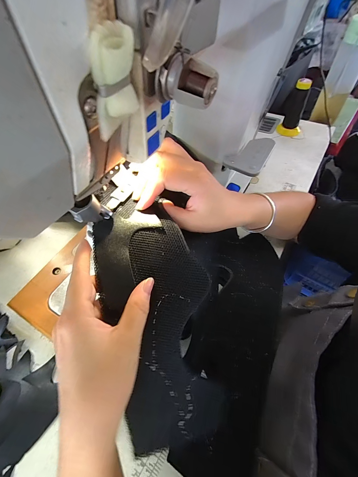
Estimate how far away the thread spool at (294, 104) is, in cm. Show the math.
Edges: (307, 78), (286, 136)
Actual size: about 15.5 cm
Size in pixels = sqrt((307 - 286)^2 + (136 - 78)^2) = 62 px
Focal length: about 220 px
Depth = focal length * actual size / size in pixels = 220 * 15.5 / 62 = 55.0 cm
